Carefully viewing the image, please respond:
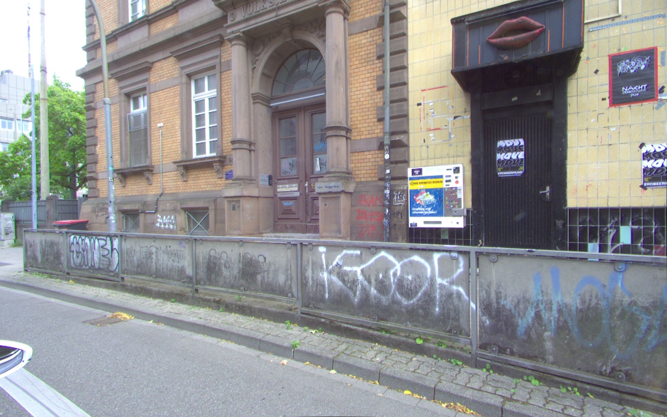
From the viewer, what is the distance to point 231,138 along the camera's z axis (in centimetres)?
878

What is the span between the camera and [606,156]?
16.7 feet

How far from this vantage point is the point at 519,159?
5.79 metres

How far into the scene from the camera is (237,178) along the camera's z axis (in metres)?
8.06

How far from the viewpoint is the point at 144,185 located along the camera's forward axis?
10637mm

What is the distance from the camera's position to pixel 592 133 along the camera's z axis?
518 cm

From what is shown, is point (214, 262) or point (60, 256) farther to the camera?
point (60, 256)

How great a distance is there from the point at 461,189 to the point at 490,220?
110 cm

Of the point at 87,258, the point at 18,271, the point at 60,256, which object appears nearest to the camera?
the point at 87,258

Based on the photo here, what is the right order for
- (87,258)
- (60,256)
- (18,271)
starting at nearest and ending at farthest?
(87,258) → (60,256) → (18,271)

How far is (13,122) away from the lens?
65.9 m

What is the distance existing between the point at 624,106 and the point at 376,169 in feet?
12.9

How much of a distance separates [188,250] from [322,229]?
2.55 m

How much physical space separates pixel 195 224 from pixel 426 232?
6335mm

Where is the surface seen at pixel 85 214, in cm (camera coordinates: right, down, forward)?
(-871, -2, 1196)

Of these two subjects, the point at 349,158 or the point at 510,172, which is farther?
the point at 349,158

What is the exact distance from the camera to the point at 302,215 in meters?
8.41

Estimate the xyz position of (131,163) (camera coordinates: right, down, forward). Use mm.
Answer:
(-6595, -1601, 11120)

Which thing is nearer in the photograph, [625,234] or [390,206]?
[625,234]

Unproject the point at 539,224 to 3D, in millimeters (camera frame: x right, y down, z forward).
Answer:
(3444, 152, 5713)

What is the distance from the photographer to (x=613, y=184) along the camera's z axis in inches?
200

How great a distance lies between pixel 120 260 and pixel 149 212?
4.23 metres

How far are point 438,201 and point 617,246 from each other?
257 cm
